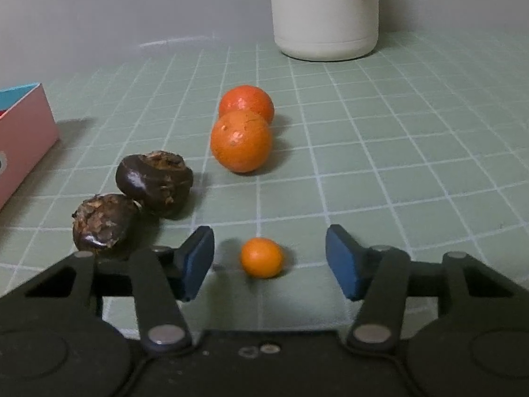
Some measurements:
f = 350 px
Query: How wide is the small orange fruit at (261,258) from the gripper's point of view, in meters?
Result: 0.021 m.
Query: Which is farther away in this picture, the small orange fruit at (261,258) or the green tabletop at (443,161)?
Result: The green tabletop.
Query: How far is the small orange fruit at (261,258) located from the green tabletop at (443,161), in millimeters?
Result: 148 mm.
